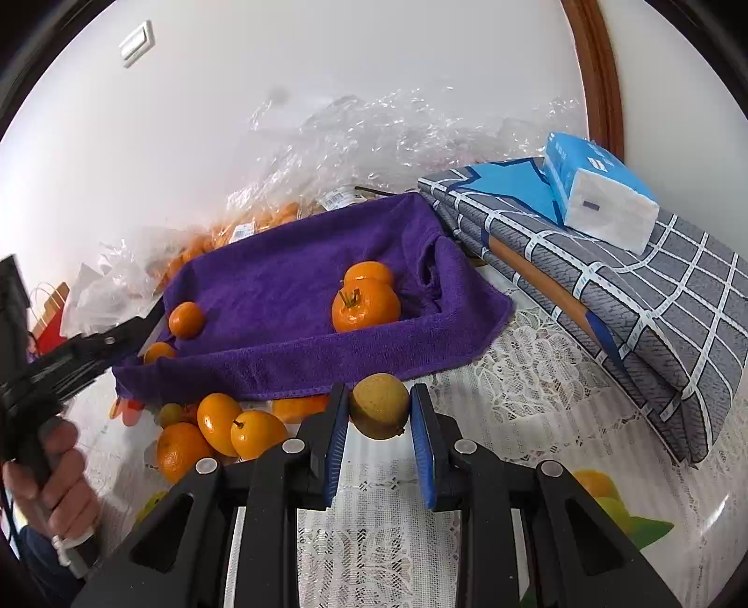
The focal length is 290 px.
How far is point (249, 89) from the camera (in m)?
0.326
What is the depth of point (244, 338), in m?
0.228
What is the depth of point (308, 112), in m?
0.365
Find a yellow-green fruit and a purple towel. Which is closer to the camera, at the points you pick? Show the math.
Yellow-green fruit: at (380, 405), depth ~ 10.7 cm
Purple towel: at (299, 281), depth ~ 27.3 cm
Depths: 10.7 < 27.3
Closer to the camera: yellow-green fruit
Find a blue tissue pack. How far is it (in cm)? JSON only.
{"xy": [603, 192], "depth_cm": 15.6}
